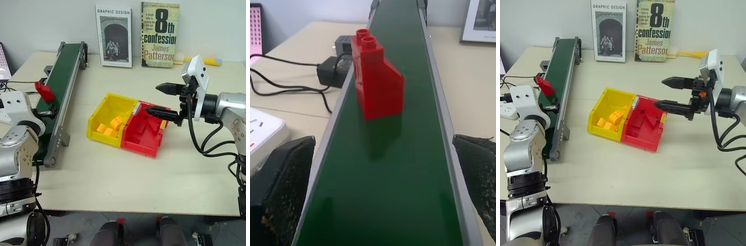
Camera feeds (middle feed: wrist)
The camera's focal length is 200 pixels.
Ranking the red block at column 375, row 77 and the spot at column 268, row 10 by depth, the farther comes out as the spot at column 268, row 10.
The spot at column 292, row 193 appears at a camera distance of 7 cm.
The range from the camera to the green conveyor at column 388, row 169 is 13 cm.
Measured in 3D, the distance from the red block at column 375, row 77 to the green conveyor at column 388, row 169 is 6 cm.
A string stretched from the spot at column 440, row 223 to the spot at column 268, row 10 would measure 87 cm.
